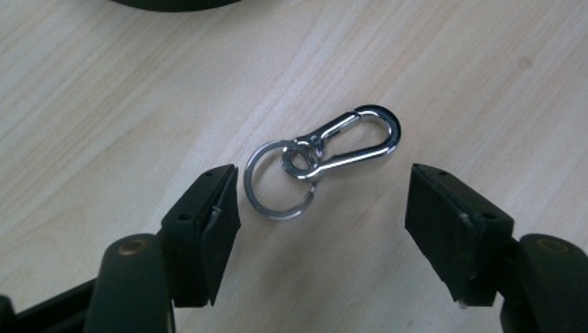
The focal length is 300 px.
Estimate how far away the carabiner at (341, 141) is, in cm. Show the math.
Physical size ≈ 5.2 cm
Edges: (281, 164), (398, 121)
Size in pixels = √((398 - 281)² + (164 - 121)²) = 125 px
Distance = focal length × physical size / size in pixels = 300 × 5.2 / 125 = 12.5 cm
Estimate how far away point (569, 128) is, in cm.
13.0
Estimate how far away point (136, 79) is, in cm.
12.5
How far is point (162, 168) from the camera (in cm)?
12.2
